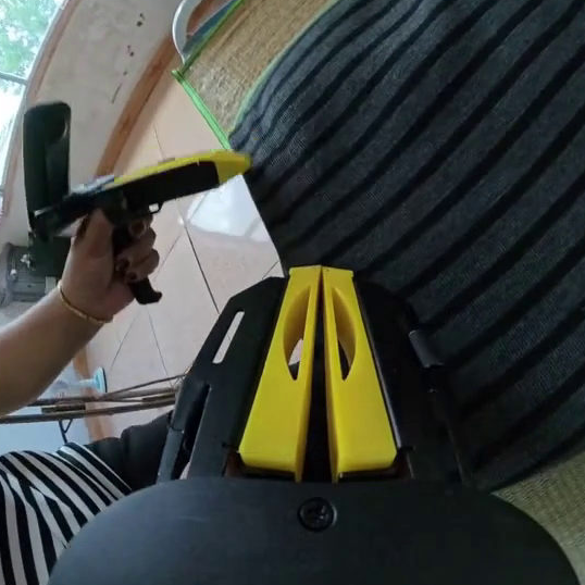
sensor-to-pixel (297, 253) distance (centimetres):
38
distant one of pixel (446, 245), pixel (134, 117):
pixel (134, 117)
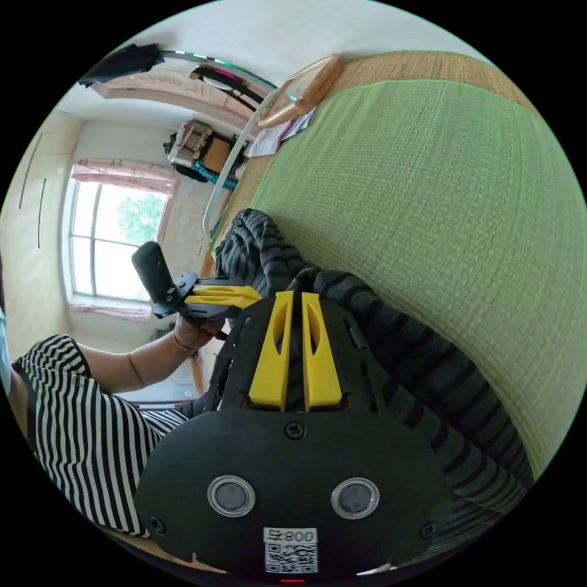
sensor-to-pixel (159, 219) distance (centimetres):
310
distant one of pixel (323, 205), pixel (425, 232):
pixel (323, 205)
